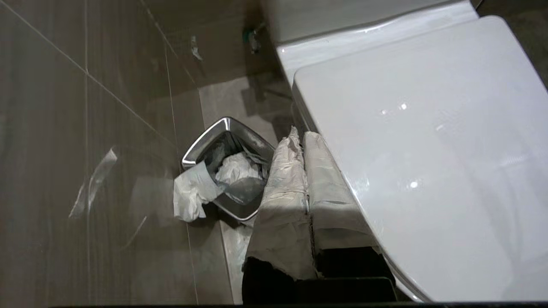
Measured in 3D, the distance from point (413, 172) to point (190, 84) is 76.2 cm.
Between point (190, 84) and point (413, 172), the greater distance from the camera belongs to point (190, 84).
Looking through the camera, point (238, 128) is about 63.8 cm away.
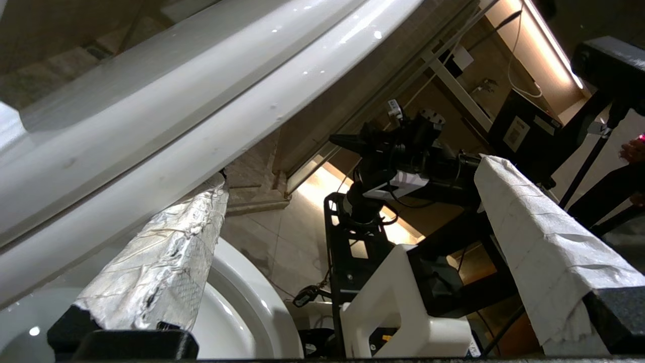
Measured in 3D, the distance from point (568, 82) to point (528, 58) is 28.9 cm.
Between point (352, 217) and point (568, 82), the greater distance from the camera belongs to point (568, 82).
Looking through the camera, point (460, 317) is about 37.8 cm away.
